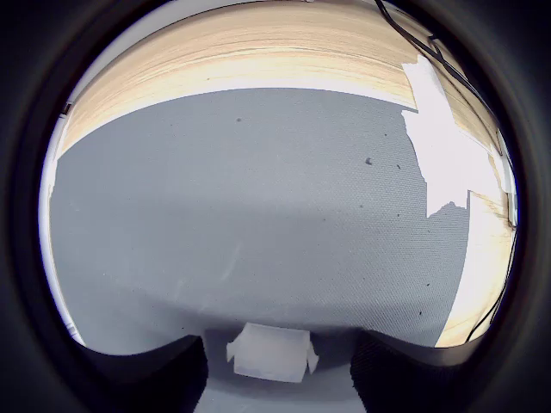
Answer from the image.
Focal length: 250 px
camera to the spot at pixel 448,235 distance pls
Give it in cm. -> 7.5 centimeters
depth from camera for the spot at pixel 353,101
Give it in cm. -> 8.0 centimeters
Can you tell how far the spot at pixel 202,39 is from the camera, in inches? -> 3.4 inches
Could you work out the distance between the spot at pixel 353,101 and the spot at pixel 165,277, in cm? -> 10.4 centimeters
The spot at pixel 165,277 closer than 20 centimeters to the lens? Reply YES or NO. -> YES
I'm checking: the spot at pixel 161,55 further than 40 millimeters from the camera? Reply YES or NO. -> YES
